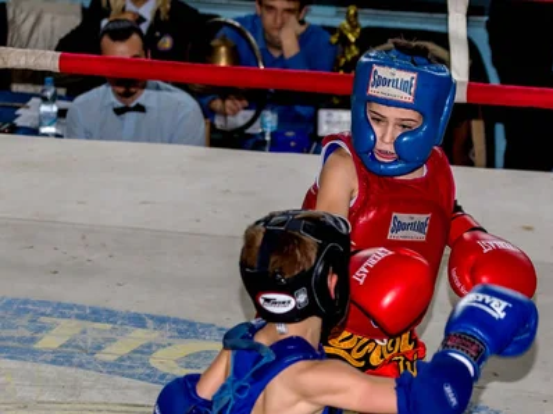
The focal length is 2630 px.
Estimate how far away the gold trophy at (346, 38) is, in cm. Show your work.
Edge pixels: (350, 5), (346, 72)
Actual size ≈ 36.3 cm
Apparent size = √((350 - 346)² + (72 - 5)²) = 67 px
Distance from the camera = focal length × actual size / apparent size = 2630 × 36.3 / 67 = 1424.9 cm
